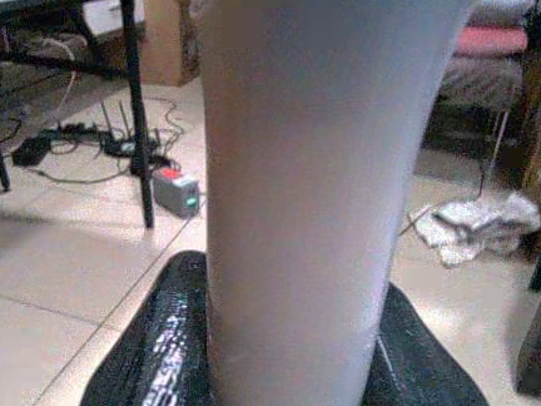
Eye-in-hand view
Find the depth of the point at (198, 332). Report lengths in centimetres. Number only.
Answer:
6.7
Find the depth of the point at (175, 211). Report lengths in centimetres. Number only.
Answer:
135.1
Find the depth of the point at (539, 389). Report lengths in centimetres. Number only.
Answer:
91.8
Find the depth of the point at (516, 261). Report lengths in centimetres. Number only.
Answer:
125.6
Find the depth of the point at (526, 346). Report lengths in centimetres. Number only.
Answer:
93.3
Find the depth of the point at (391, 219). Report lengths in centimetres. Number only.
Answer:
5.8
